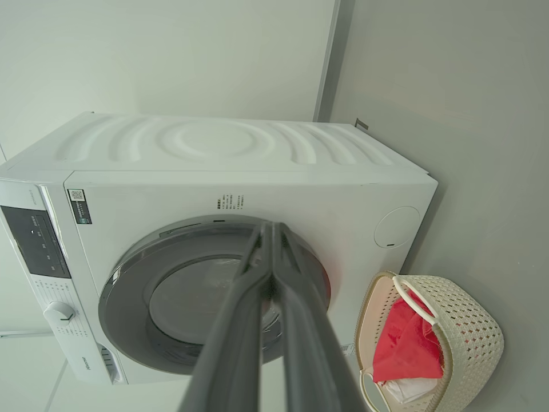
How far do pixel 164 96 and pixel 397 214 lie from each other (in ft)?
2.792

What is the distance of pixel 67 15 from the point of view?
0.834 m

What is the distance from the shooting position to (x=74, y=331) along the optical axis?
1.963 ft

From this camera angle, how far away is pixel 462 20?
517 millimetres

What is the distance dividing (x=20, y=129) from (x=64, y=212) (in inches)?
30.26

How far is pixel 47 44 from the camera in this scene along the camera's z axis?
85.5 cm

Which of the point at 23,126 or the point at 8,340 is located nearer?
the point at 23,126

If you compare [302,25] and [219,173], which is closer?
[219,173]

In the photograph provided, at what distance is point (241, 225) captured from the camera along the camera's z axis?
49.0 centimetres

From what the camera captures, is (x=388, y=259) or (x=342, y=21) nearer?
(x=388, y=259)

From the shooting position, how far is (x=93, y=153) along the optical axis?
1.813 ft

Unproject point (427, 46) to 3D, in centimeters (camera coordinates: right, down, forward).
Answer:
(31.4, -32.7, 60.3)

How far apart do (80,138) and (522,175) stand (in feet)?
2.740

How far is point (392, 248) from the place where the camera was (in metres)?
0.607

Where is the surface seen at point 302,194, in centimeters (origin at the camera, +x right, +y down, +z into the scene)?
(4.9, -2.0, 51.4)

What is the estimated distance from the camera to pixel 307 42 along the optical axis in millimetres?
991

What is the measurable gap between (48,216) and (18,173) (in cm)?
8.9
